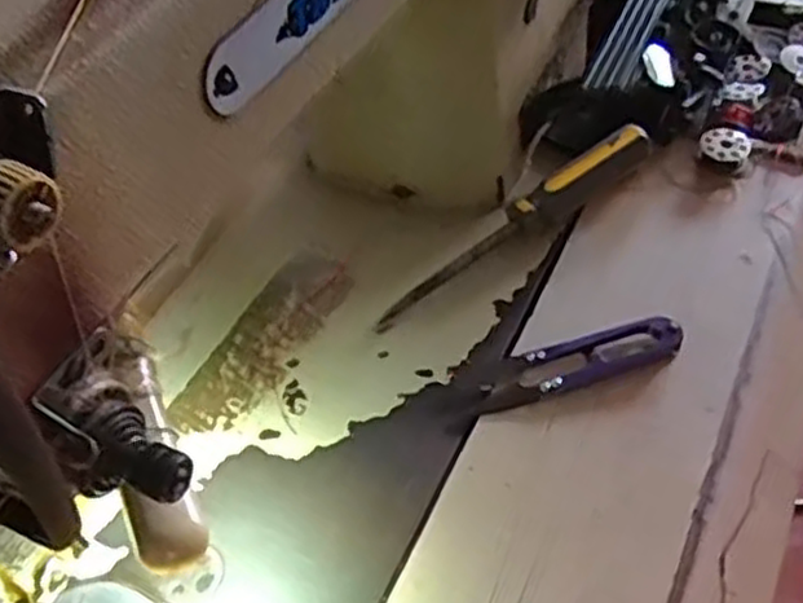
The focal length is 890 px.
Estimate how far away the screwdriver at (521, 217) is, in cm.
42.1
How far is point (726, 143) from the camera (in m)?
0.451
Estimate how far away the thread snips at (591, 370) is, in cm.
37.6
